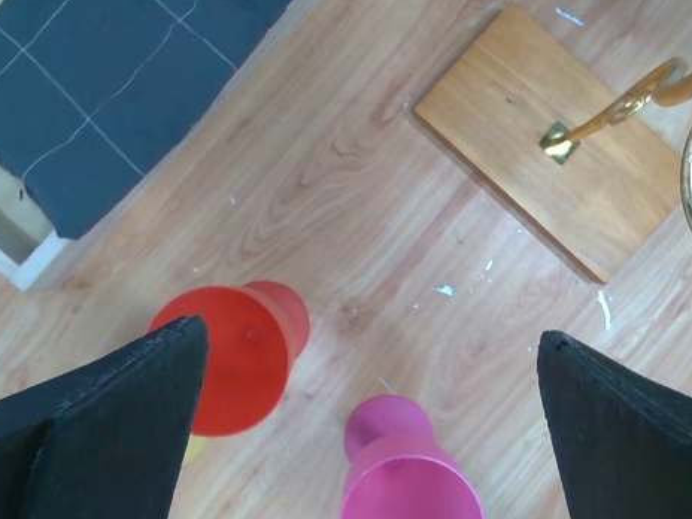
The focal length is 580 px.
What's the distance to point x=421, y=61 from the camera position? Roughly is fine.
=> 48 centimetres
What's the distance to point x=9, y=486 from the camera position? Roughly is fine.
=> 7 centimetres
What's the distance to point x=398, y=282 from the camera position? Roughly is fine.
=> 49 centimetres
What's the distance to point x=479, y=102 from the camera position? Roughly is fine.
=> 47 centimetres
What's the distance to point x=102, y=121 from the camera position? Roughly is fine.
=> 42 centimetres
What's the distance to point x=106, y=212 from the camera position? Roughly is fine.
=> 41 centimetres
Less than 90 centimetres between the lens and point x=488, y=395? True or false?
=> true
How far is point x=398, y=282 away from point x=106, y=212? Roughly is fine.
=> 23 centimetres
